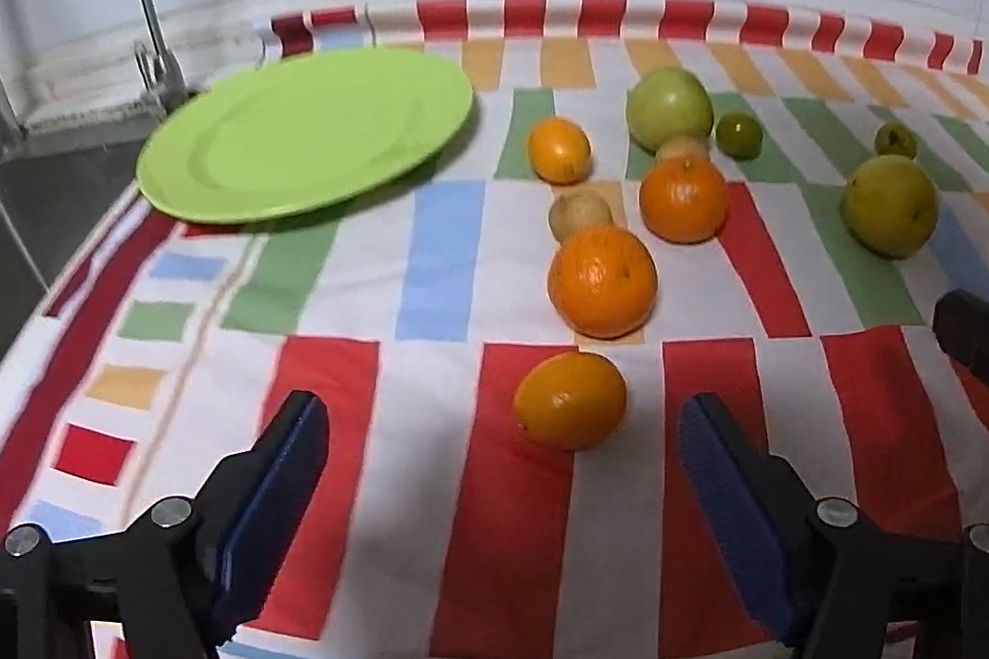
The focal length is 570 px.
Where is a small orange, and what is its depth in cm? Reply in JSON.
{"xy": [682, 194], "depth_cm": 24.1}
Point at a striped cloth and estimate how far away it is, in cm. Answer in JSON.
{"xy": [507, 630], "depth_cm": 13.3}
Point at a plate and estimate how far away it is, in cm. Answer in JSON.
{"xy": [295, 135], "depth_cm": 34.6}
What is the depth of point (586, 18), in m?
0.458
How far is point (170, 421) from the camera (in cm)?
18.8
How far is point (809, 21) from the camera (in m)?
0.436
